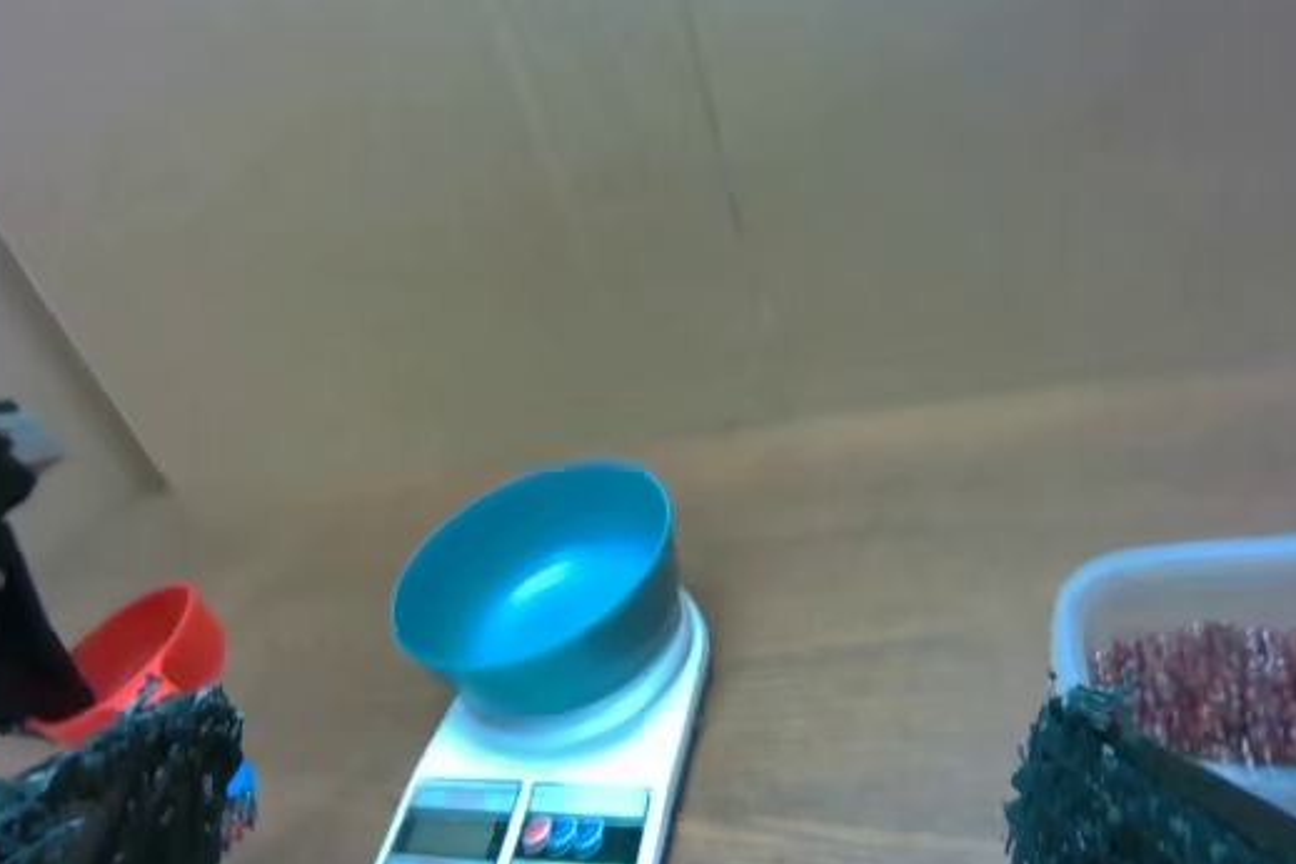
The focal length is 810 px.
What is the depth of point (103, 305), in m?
0.876
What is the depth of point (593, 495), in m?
0.513
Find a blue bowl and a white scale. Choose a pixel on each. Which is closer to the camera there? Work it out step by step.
Blue bowl: at (535, 593), depth ≈ 51.9 cm
White scale: at (540, 792), depth ≈ 41.4 cm
Comparison: 41.4 < 51.9
Answer: white scale
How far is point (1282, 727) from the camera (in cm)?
29.8
